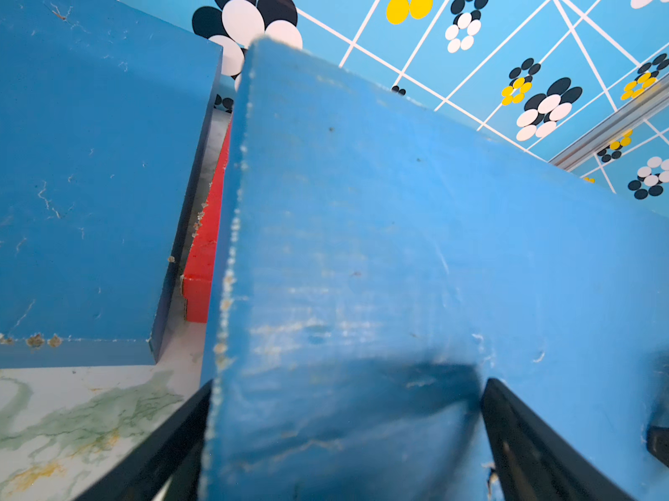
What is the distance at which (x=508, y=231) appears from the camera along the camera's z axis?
0.108 meters

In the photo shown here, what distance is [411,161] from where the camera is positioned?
87mm

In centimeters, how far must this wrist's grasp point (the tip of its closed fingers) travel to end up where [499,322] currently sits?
6.0

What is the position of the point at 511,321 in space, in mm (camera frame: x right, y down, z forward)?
(68, 25, 106)

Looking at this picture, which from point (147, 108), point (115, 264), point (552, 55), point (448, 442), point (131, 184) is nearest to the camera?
point (448, 442)

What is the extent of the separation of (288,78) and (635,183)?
2.809ft

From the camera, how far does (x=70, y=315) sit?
18.5 cm

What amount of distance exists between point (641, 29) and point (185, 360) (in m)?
0.808

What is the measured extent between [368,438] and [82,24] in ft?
1.321

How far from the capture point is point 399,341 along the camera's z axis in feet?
0.268

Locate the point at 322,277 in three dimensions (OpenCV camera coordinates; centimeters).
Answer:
(-0.3, 0.6, 7.3)

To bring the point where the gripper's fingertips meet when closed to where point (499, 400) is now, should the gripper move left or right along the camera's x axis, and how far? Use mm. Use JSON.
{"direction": "right", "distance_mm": 42}

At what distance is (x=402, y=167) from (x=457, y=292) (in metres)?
0.043

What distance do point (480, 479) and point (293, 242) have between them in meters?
0.097

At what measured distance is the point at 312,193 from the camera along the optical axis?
7.3cm

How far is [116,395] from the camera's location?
10.56 inches

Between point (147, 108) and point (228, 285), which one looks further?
point (147, 108)

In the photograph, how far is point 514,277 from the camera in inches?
4.27

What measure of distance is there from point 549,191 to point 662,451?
172 mm

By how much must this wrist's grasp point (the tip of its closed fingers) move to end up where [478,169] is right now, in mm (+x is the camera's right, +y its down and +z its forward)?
(49, -74, 5)

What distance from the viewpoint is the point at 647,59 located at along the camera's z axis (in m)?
0.475

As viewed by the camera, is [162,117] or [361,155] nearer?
[361,155]

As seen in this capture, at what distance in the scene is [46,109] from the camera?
0.227 m

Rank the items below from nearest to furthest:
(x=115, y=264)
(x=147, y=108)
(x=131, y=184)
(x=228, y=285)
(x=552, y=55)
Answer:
(x=228, y=285) → (x=115, y=264) → (x=131, y=184) → (x=147, y=108) → (x=552, y=55)

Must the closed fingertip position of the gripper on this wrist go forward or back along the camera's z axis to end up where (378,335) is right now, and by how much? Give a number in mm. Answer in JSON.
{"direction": "back", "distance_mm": 19}

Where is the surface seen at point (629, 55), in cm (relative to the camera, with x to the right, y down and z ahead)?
(53.3, -33.1, 46.2)

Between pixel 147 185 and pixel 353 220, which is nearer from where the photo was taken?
pixel 353 220
